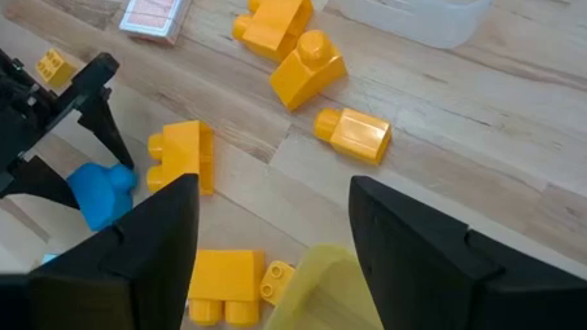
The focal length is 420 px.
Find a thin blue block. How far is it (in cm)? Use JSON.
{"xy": [101, 187], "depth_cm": 40.2}
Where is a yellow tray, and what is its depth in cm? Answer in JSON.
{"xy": [327, 317], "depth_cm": 32.9}
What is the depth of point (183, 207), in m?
0.09
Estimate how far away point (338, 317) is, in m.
0.33
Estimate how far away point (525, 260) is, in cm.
6.4
